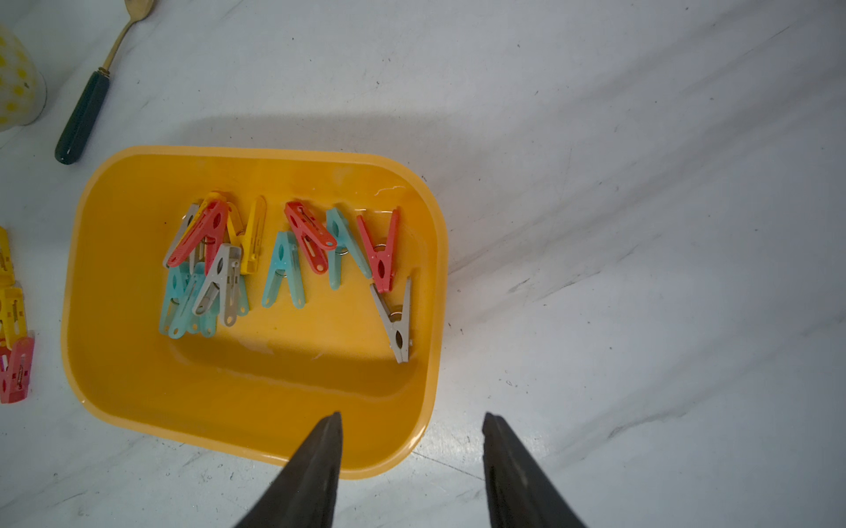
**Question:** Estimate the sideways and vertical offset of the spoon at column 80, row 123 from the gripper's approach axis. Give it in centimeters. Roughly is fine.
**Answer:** The gripper should go 30 cm left and 7 cm up.

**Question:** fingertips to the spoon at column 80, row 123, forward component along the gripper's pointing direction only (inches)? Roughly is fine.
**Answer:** 9 in in the pointing direction.

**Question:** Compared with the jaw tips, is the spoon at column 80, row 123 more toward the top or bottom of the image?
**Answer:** The spoon at column 80, row 123 is nearer the top of the image than the jaw tips.

